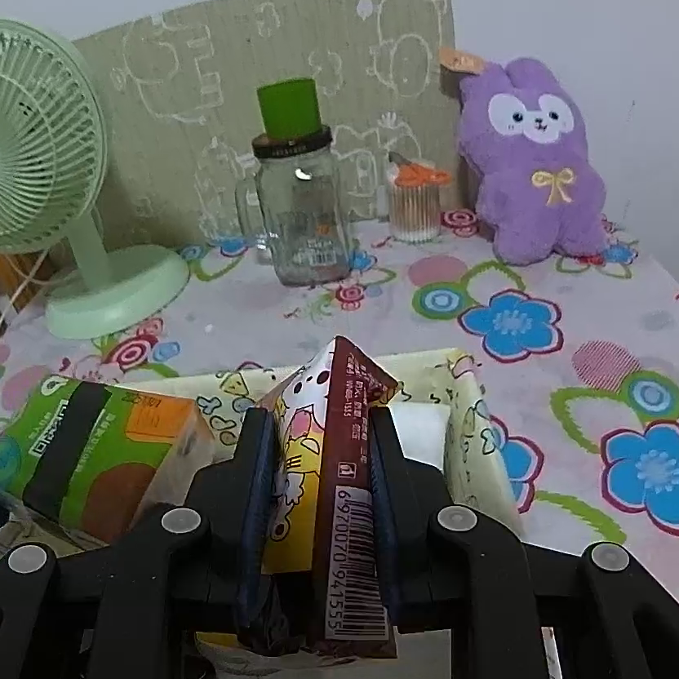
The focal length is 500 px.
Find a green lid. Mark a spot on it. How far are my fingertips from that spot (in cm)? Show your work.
Where the fingertips would meet: pixel (320, 435), depth ≈ 12.9 cm
Green lid: pixel (290, 108), depth ≈ 40.5 cm
Forward = object depth - fingertip depth = 40.5 - 12.9 = 27.6 cm
Right of the fingertips ≈ -2.3 cm
Down from the fingertips ≈ -19.6 cm
Total distance = √(forward² + right² + down²) = √(27.6² + (-2.3)² + (-19.6)²) = 33.9 cm
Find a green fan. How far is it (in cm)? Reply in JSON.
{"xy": [0, 130], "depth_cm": 31.6}
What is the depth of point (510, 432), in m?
0.286
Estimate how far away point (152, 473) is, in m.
0.129
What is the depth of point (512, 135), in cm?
43.2
